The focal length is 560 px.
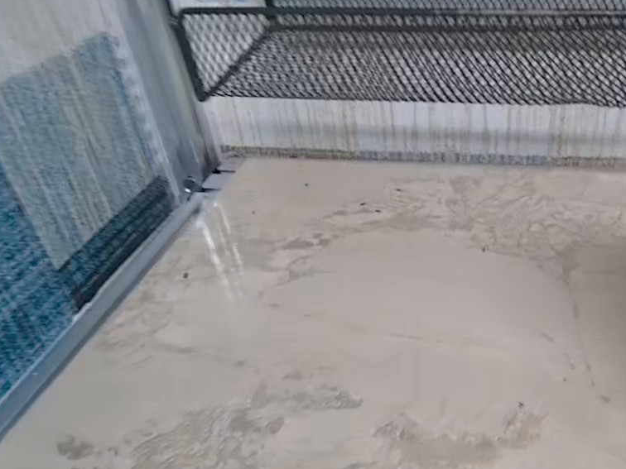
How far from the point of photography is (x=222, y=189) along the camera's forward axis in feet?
1.466

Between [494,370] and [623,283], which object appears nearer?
[494,370]

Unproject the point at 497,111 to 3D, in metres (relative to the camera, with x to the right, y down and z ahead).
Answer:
(0.146, -0.090, 0.430)

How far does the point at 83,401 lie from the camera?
28.8 centimetres

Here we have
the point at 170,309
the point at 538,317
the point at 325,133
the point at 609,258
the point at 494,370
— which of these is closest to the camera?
the point at 494,370

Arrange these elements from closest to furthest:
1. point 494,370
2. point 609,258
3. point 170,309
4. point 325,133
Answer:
1. point 494,370
2. point 609,258
3. point 170,309
4. point 325,133

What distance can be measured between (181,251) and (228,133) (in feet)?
0.544

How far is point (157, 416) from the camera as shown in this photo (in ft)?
0.888

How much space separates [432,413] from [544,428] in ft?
0.162

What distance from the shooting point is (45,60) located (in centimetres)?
41.2

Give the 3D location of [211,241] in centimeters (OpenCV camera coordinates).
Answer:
(-6.3, 0.6, 38.9)

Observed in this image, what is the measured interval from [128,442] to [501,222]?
0.785 ft

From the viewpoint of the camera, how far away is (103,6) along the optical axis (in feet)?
1.493

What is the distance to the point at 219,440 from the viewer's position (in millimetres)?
251

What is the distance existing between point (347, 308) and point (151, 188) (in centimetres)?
26.3

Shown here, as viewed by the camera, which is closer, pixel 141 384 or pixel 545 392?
pixel 545 392

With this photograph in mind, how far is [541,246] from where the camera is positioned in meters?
0.321

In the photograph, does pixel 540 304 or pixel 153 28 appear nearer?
pixel 540 304

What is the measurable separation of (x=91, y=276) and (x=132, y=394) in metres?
0.185

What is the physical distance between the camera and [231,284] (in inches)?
13.63

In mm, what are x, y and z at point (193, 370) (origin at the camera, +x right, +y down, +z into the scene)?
(-57, 65, 291)

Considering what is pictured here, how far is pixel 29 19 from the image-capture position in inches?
15.75

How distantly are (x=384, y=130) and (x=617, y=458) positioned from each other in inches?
12.60
